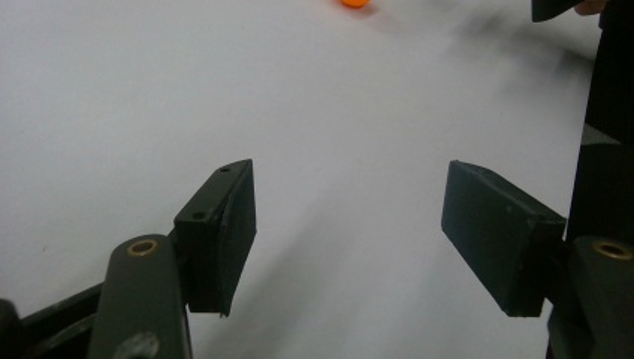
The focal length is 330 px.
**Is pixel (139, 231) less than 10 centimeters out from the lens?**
No.

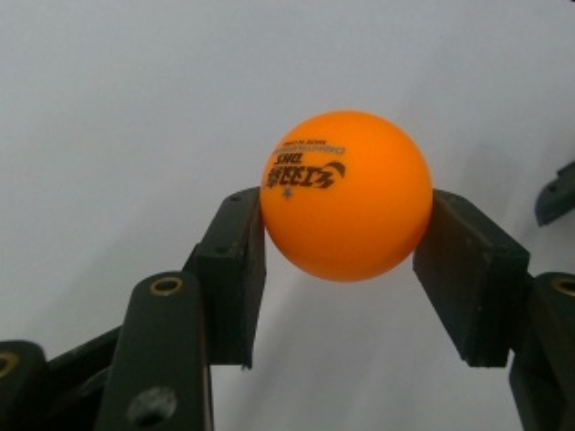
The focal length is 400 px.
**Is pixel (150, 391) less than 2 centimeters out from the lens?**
No.

